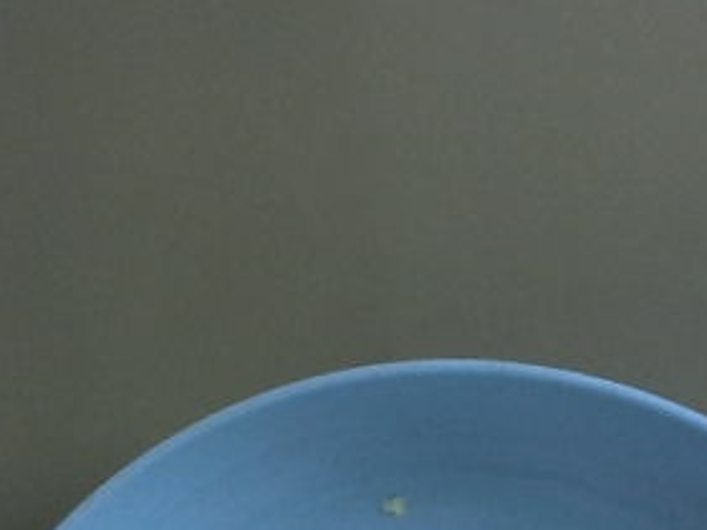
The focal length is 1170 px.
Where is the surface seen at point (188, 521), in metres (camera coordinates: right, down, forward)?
(-0.033, 0.051, 0.231)

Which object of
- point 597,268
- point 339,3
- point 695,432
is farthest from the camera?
point 339,3

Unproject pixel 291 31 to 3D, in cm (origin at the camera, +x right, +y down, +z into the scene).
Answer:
(-1.4, -5.2, 26.5)

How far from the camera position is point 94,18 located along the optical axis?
10.83 inches

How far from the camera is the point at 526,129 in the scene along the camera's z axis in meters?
0.25

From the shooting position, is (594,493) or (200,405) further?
(200,405)

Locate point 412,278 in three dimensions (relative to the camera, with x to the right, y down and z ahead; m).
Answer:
(0.013, 0.003, 0.250)

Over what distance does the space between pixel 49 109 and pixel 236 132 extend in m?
0.04

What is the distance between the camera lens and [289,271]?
0.26m

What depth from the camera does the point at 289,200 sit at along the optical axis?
25.9 centimetres

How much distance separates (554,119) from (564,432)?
6.9cm

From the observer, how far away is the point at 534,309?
0.800 ft

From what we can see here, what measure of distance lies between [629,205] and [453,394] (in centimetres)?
5.7

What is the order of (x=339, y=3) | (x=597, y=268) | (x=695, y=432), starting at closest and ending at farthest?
1. (x=695, y=432)
2. (x=597, y=268)
3. (x=339, y=3)

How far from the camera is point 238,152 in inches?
10.35

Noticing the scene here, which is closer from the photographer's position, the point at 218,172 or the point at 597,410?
the point at 597,410

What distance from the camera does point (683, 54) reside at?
0.813 ft

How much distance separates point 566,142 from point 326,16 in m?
0.06

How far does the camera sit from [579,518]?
0.23 meters

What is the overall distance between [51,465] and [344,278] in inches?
3.05

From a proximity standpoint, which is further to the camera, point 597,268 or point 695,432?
point 597,268

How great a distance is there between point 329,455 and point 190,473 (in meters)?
0.03

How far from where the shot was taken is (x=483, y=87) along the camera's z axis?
25.5 centimetres
